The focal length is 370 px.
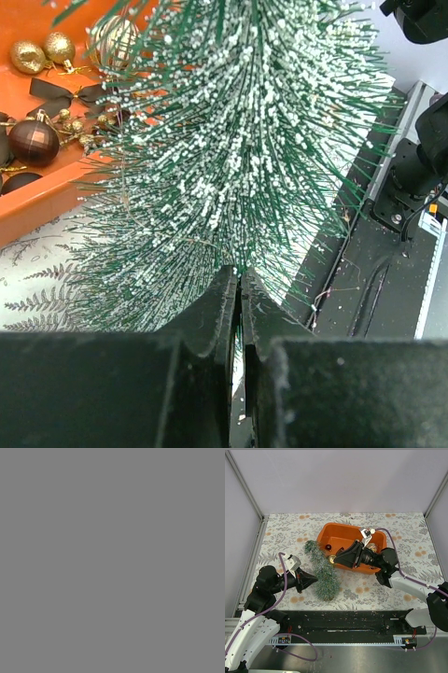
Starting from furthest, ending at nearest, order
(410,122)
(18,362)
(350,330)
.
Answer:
(410,122) > (350,330) > (18,362)

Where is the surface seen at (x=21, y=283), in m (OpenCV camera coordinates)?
(-0.193, 0.057, 0.355)

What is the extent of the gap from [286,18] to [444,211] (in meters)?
0.55

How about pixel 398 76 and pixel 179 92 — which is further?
pixel 398 76

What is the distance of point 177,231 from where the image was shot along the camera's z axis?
0.15 m

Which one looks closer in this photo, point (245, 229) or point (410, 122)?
point (245, 229)

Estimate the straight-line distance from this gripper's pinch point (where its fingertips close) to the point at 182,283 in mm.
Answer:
26

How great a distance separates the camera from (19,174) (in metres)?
0.36

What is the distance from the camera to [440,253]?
0.51m

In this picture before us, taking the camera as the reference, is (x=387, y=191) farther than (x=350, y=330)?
Yes

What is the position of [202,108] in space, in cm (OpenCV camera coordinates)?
(-0.7, -3.8, 11.9)

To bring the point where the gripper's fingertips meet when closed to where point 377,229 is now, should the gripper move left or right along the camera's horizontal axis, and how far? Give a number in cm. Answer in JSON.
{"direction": "right", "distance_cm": 21.0}

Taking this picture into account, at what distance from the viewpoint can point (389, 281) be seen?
0.46m

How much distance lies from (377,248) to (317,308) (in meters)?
0.13

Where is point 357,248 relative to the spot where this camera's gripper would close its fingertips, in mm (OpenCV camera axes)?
(172, 12, 326)

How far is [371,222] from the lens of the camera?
50.2 cm

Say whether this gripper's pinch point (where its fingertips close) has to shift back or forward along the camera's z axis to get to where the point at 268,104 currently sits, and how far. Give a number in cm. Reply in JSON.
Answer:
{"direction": "back", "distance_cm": 3.5}

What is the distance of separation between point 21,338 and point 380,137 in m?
0.66

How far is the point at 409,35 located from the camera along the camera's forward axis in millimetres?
287

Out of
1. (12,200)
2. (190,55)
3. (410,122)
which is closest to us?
(190,55)

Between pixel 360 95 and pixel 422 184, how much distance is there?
465 millimetres

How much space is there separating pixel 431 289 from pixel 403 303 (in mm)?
56

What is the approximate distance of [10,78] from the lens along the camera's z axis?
18.25 inches

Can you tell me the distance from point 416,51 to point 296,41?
753 mm

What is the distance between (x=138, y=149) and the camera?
0.450ft

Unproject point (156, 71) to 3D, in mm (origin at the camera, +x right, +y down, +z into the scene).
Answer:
(-21, -49, 118)

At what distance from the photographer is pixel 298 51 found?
10.9 cm
